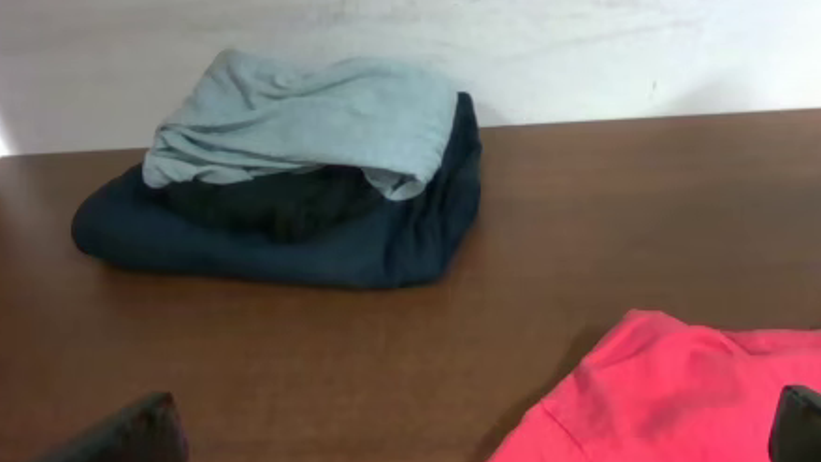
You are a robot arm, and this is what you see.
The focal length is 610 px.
Distance from the end of the fingers to the T-shirt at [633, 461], please.
A. 42.0cm
B. 13.7cm
C. 19.9cm
D. 28.9cm
Answer: C.
How far do the arm's fingertips sit from the dark blue garment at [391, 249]?
A. 157.8cm
B. 53.2cm
C. 30.9cm
D. 91.7cm
Answer: C.
